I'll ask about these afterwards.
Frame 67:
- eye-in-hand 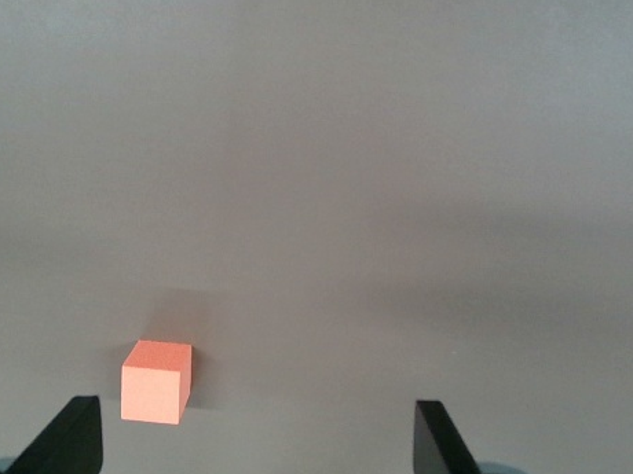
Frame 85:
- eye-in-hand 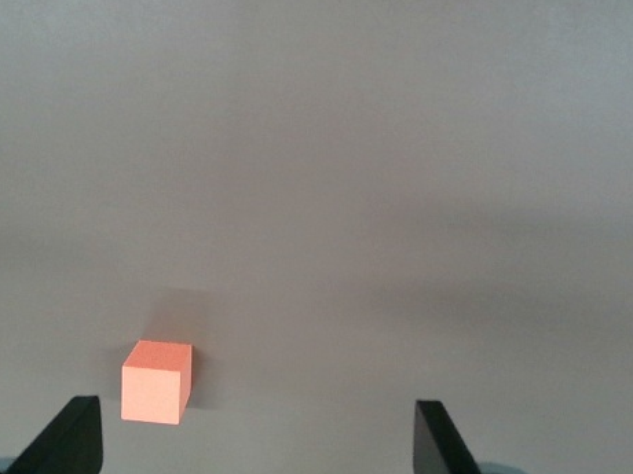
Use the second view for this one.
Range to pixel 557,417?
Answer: 63.3 cm.
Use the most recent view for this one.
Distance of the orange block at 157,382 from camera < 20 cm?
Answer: No.
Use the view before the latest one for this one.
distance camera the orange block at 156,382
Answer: It's roughly 54.7 cm from the lens.
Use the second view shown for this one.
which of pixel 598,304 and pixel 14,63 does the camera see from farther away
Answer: Pixel 598,304.
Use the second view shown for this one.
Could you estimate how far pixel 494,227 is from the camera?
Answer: That's 56.4 cm.
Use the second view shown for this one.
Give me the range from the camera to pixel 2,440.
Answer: Roughly 62.7 cm from the viewpoint.
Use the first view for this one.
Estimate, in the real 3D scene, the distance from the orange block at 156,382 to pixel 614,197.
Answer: About 51.1 cm apart.
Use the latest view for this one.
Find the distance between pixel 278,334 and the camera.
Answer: About 59.5 cm from the camera.
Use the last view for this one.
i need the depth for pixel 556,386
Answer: 62.1 cm or so.
